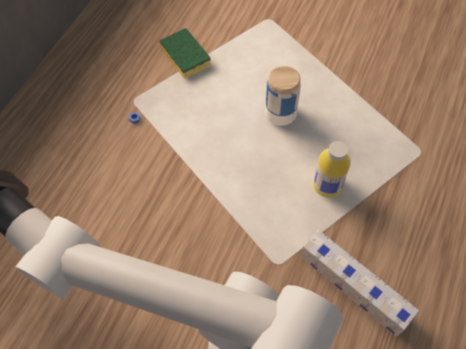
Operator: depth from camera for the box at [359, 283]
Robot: around 81.9 cm
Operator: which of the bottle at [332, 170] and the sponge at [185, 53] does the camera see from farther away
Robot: the sponge
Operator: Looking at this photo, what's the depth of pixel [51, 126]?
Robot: around 102.7 cm
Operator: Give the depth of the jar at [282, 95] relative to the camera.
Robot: around 93.7 cm
